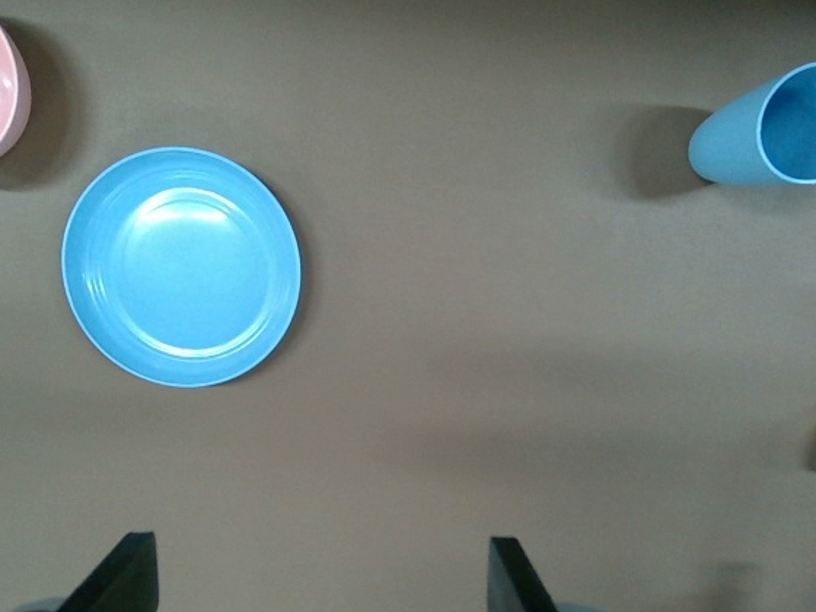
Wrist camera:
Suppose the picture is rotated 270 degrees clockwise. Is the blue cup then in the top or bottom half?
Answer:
top
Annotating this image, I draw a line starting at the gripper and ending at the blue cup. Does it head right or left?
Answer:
right
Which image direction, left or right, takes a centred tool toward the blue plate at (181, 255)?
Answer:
left
